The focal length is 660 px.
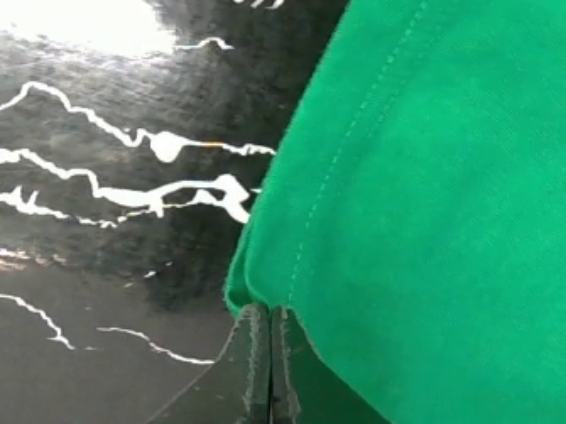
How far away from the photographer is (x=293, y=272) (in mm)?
169

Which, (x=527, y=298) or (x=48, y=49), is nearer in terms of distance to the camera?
(x=48, y=49)

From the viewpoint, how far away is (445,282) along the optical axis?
0.174m

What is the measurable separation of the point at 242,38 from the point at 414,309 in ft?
0.271

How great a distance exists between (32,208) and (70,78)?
3.3 cm

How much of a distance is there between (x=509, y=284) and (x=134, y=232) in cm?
9.9

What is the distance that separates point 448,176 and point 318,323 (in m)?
0.050

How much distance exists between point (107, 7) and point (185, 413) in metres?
0.099

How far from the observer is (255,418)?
0.287 feet

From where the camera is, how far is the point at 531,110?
0.531 feet

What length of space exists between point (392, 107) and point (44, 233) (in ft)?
0.296

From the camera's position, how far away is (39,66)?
0.151 metres

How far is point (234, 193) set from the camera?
0.537ft

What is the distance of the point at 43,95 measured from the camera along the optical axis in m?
0.153

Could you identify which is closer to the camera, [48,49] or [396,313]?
[48,49]

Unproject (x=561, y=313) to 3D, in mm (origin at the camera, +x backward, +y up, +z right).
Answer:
(-180, -28, 76)

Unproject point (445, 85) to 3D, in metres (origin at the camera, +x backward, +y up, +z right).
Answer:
(-0.159, 0.030, 0.039)

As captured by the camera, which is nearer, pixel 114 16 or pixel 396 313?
pixel 114 16

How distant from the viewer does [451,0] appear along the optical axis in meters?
0.154

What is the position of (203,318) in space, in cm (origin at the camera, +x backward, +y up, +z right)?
(-17.2, -2.8, -2.1)

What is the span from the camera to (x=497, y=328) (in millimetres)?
179
